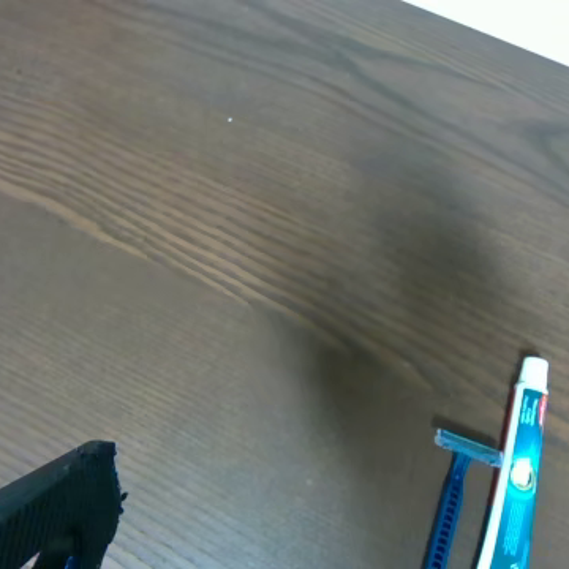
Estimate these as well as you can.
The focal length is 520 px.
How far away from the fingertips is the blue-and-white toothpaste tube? About 0.256 meters.
